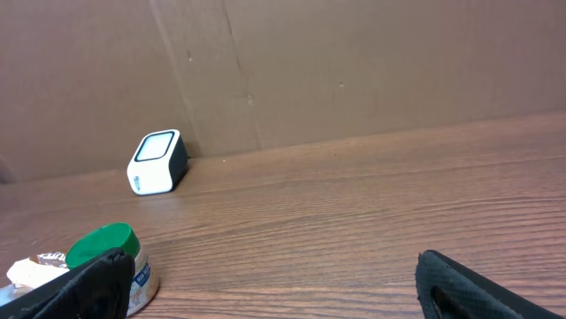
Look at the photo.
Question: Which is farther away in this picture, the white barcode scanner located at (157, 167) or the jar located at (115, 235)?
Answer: Probably the white barcode scanner.

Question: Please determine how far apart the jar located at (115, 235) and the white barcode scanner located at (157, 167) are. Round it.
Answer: Somewhere around 10 in.

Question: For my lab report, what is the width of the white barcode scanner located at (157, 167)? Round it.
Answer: It's about 5 in across.

